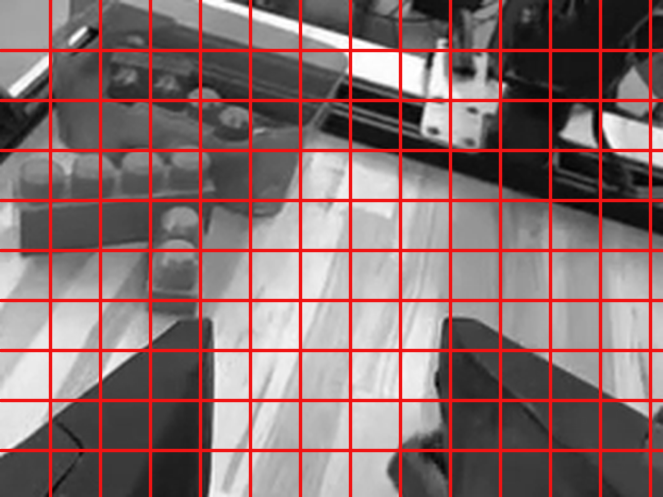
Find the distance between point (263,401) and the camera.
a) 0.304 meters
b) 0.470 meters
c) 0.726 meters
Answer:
b) 0.470 meters
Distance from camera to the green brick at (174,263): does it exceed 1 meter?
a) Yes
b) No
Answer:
b) No
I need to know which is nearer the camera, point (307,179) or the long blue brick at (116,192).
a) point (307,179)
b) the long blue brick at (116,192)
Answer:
b) the long blue brick at (116,192)
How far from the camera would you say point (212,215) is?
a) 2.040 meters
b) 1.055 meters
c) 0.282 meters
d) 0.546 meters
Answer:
d) 0.546 meters
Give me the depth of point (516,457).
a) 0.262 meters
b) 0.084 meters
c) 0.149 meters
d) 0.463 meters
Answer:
b) 0.084 meters
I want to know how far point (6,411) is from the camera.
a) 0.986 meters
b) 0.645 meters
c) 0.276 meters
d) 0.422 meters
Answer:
d) 0.422 meters
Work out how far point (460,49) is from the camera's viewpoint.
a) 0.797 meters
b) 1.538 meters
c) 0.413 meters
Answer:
a) 0.797 meters
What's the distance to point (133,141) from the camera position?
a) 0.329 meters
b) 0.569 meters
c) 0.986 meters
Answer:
b) 0.569 meters
